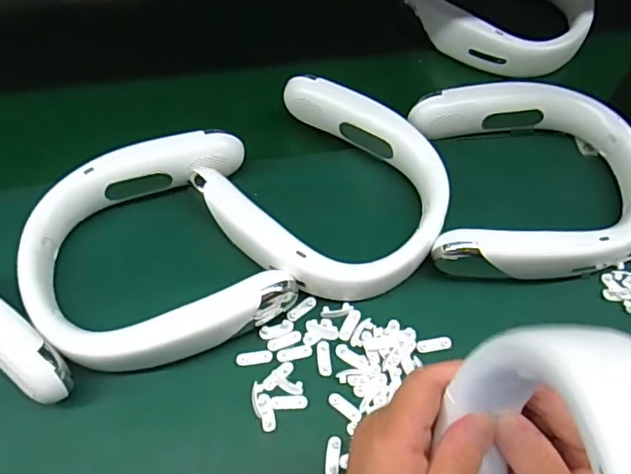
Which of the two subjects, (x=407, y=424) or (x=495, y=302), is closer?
(x=407, y=424)

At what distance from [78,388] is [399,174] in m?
0.329

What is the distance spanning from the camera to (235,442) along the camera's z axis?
411mm

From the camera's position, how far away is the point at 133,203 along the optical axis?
51.2cm

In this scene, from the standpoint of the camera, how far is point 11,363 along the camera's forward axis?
15.55 inches

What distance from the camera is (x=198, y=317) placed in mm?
411

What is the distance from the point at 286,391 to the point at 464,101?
0.315 metres

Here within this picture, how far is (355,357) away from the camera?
1.456 feet

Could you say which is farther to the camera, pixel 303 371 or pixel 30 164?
pixel 30 164

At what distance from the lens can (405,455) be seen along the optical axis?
260 millimetres

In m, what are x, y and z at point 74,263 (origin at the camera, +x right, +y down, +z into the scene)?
(-0.214, 0.023, 0.493)

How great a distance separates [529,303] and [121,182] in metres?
0.372

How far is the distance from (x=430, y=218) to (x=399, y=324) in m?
0.093

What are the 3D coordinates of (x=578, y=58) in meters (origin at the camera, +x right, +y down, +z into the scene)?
(0.299, -0.203, 0.630)

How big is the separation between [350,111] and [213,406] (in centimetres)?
28.8

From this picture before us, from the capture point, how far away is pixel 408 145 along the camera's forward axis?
506mm

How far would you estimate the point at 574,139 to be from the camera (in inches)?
21.92

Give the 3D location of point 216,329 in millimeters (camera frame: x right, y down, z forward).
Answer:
(-74, 69, 413)

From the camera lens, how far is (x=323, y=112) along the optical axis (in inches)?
20.87

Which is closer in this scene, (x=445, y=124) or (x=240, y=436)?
(x=240, y=436)

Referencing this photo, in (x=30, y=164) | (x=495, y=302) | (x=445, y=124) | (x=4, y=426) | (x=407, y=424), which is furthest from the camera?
(x=30, y=164)

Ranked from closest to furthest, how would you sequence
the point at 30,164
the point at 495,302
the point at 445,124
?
the point at 495,302 → the point at 445,124 → the point at 30,164

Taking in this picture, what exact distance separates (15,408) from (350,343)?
258mm
